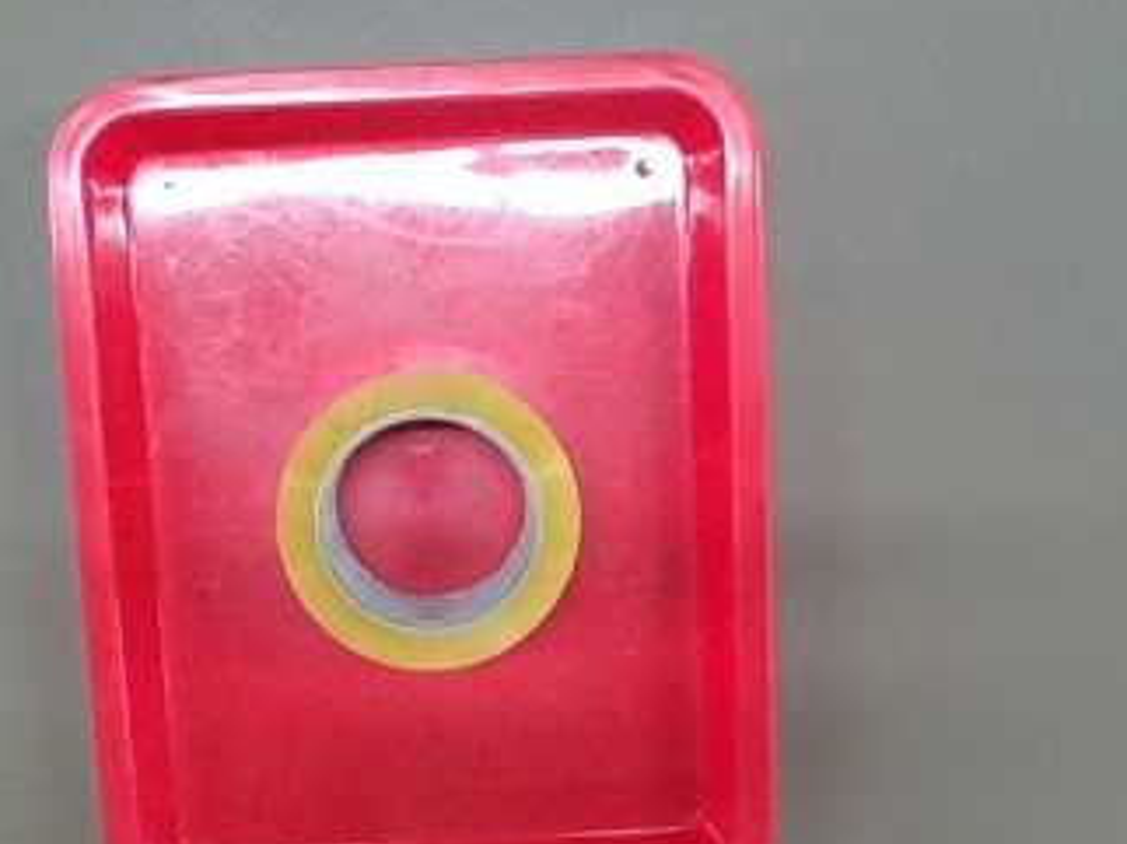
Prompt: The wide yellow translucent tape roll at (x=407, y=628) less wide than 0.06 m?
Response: no

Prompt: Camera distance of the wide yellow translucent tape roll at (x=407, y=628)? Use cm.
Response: It's roughly 50.5 cm from the lens.

